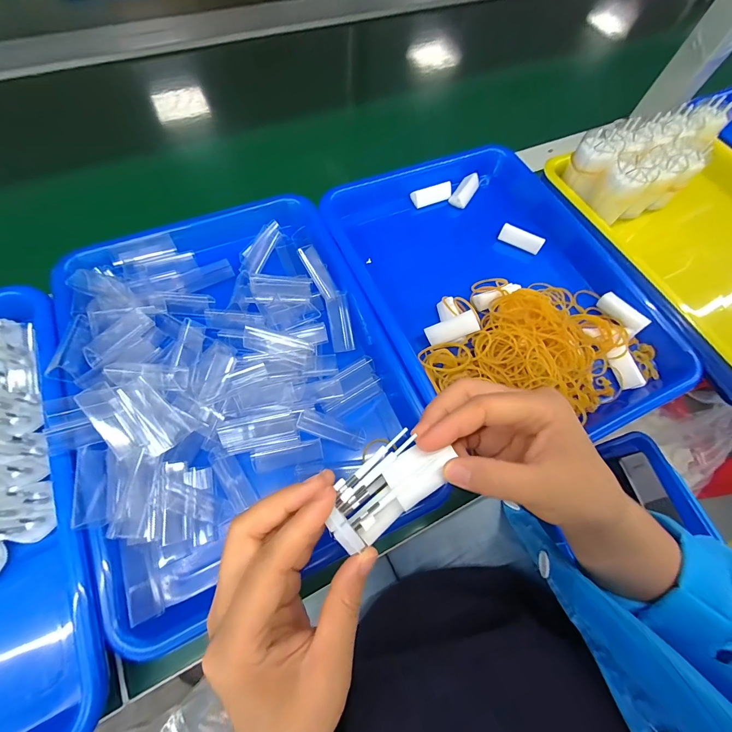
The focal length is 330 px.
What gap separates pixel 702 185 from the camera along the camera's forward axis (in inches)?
16.48

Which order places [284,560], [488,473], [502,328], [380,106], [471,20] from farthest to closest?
[471,20] → [380,106] → [502,328] → [488,473] → [284,560]

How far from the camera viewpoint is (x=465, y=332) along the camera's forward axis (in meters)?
0.296

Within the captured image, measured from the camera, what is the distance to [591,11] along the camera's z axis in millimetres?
1854

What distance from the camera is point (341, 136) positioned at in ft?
3.926

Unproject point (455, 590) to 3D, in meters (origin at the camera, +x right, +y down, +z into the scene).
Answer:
(0.086, 0.216, 0.319)

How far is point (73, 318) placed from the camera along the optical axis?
27.7 centimetres

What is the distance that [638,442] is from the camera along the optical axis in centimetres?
57.0

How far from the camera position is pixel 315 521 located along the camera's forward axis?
0.166m

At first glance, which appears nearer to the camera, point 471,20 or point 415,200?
point 415,200

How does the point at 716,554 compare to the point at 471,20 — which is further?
the point at 471,20

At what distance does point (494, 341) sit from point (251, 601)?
0.814 ft

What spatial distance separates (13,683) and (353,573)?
220 mm

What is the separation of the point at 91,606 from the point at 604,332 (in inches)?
17.10

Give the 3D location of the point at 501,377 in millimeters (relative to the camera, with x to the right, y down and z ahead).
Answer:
(111, 9, 273)

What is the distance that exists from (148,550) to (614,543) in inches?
11.89

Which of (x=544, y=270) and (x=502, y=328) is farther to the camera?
(x=544, y=270)

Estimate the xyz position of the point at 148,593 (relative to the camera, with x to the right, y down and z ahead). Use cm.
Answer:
(-14.3, 14.9, 21.7)

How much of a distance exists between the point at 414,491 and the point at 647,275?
31.2 centimetres

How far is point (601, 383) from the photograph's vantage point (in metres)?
0.302

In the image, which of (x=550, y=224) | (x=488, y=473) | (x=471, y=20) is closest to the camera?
(x=488, y=473)

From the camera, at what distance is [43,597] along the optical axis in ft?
0.735

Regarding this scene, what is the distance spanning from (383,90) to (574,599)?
4.513 feet
